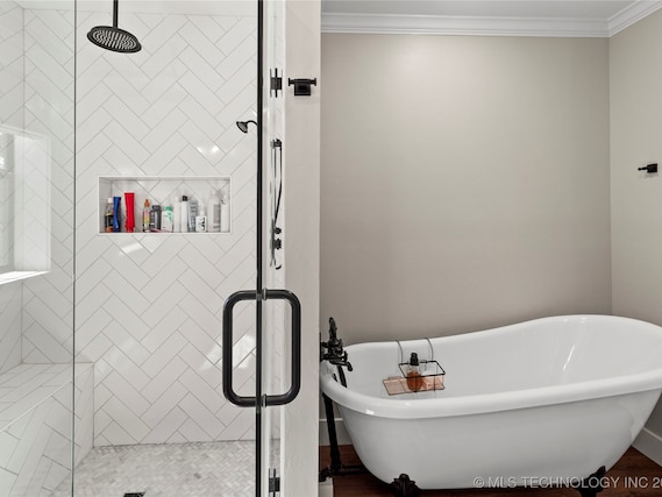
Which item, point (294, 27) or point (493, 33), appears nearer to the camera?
point (294, 27)

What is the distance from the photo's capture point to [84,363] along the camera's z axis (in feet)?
7.20

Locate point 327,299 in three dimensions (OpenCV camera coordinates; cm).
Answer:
(-2, 29, 242)

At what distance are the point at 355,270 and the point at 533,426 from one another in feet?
3.78

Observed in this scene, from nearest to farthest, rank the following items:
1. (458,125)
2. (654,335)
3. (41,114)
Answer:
(41,114) → (654,335) → (458,125)

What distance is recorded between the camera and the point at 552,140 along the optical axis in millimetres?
2554

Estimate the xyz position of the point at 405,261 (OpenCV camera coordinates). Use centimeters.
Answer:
(43, 7, 248)

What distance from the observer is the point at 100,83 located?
220 cm

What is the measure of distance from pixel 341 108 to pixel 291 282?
4.25 feet

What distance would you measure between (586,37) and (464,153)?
101 centimetres

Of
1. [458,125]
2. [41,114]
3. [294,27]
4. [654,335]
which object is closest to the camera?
[41,114]

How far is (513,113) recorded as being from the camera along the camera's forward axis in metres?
2.53

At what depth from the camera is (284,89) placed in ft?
4.84

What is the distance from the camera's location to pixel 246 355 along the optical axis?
7.74 ft

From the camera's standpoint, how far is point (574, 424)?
1.70 m

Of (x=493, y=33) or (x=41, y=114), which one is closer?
(x=41, y=114)

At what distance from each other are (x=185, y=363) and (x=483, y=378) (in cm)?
164

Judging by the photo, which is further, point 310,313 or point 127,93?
point 127,93

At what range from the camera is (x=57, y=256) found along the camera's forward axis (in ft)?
3.22

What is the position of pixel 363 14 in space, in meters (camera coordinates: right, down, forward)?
(0.18, -1.31, 2.38)

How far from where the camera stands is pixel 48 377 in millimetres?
1013

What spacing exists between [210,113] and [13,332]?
5.69 ft

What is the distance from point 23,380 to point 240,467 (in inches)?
57.0
